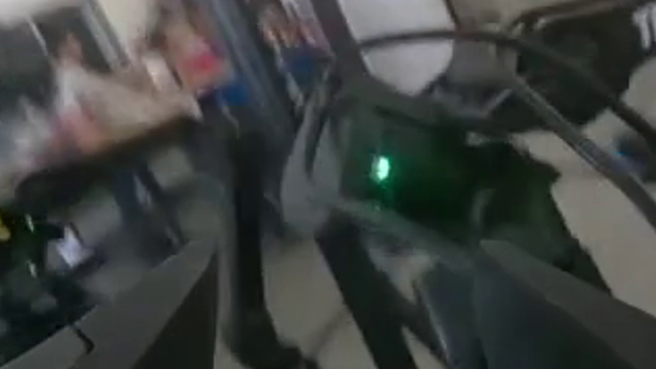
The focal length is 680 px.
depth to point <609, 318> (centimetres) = 7.9
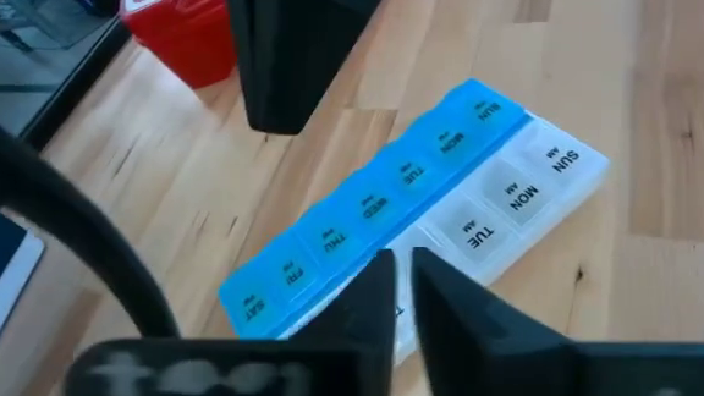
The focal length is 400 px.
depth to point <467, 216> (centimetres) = 19.0
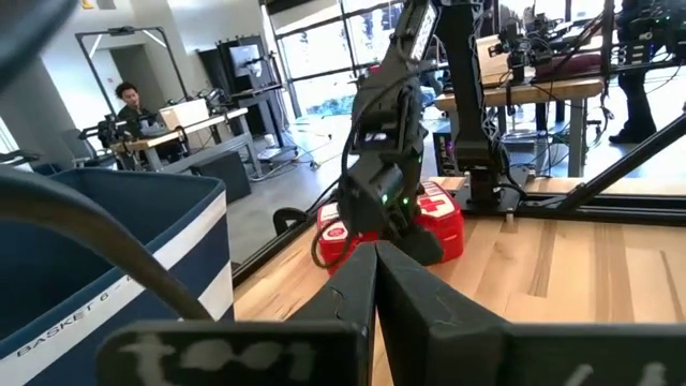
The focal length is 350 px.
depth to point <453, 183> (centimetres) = 87.5
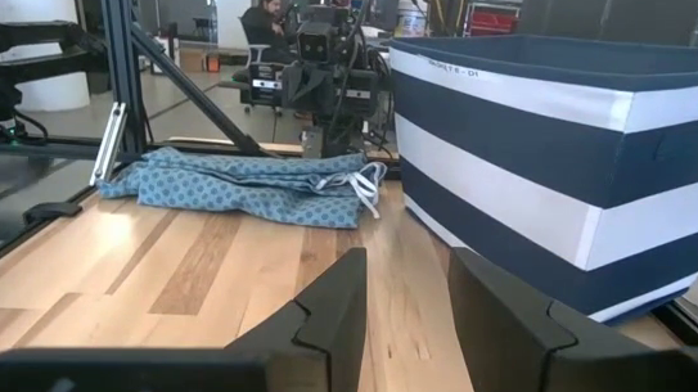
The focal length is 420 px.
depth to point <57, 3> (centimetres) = 330.9
